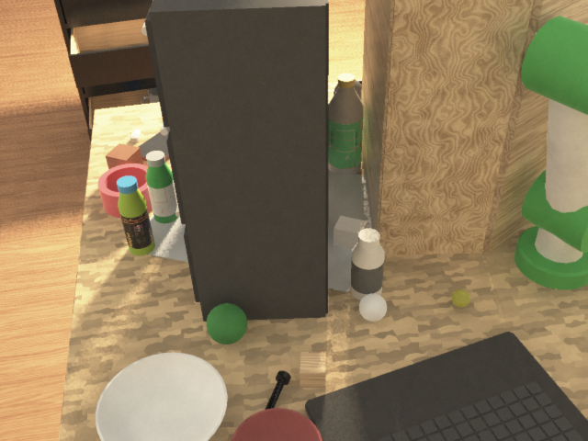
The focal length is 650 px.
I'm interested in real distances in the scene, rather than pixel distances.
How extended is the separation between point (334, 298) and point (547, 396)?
1.051 ft

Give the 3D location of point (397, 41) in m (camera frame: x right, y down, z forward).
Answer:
(0.130, -0.225, 0.822)

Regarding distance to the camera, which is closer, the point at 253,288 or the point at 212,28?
the point at 212,28

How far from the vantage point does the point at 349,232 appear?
3.424 ft

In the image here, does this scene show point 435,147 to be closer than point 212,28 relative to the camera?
No

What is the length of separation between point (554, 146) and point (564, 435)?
35.6 cm

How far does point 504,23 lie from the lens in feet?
2.646

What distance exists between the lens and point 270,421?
2.625 feet

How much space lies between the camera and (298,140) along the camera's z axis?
2.488ft

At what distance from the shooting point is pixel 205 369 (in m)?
0.852

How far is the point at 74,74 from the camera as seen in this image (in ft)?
6.919

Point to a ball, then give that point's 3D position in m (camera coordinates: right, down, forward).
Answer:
(373, 307), at (0.112, 0.122, 0.918)

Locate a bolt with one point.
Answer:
(281, 381)

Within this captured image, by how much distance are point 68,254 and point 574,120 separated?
1.742 meters

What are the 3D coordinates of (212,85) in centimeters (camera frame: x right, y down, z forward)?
(-8.9, -14.7, 71.2)

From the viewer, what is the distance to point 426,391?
2.733ft

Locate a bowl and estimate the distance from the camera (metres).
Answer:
[163,401], 0.844 metres

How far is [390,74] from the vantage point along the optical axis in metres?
0.851

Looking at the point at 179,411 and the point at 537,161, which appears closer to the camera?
the point at 179,411

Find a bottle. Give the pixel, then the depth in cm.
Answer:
(135, 217), 101.8 cm

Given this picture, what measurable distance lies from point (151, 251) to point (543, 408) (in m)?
0.631
